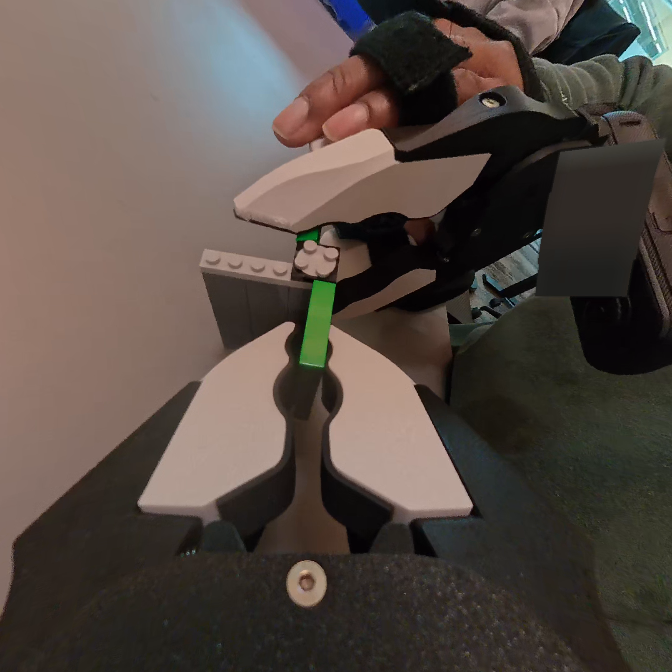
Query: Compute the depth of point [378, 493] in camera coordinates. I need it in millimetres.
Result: I'd say 65 millimetres.
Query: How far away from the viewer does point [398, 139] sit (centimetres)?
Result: The depth is 11.5 centimetres.
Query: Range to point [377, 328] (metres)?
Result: Estimated at 0.262 metres.
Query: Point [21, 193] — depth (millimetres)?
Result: 135 millimetres.
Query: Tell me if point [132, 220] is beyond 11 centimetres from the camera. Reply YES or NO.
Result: YES.
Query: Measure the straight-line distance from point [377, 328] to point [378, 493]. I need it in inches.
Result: Straight line: 7.9 inches.
